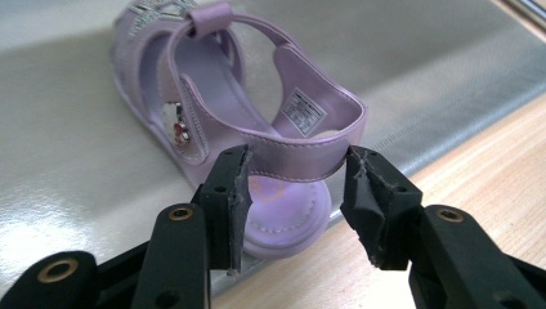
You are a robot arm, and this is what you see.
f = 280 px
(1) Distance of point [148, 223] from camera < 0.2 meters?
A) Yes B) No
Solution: A) Yes
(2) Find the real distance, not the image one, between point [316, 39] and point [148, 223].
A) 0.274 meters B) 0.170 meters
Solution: B) 0.170 meters
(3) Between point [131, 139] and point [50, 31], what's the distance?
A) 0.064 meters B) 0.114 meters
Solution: B) 0.114 meters
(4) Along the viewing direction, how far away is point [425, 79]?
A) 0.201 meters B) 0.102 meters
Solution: A) 0.201 meters
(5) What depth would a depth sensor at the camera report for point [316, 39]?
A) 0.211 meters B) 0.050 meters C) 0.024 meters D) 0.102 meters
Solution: A) 0.211 meters
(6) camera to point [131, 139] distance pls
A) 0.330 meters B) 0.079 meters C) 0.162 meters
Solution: C) 0.162 meters
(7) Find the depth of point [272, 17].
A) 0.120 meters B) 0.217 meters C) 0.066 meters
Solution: B) 0.217 meters
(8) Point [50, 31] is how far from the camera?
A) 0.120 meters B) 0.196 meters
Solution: B) 0.196 meters
